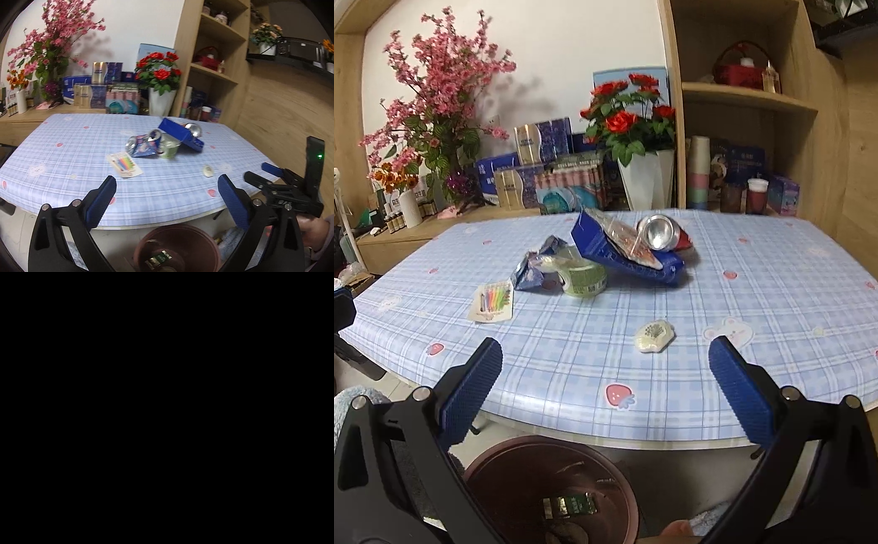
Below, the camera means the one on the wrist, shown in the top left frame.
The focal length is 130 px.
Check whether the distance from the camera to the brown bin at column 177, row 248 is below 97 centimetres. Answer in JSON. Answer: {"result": true}
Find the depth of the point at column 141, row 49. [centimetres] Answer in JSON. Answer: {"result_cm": 76.3}
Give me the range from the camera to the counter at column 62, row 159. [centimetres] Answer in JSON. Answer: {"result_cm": 28.7}
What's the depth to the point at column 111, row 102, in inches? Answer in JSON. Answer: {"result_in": 26.0}
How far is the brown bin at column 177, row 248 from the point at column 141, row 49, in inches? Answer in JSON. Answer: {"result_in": 48.3}
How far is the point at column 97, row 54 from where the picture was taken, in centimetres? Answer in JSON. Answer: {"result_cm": 75.3}
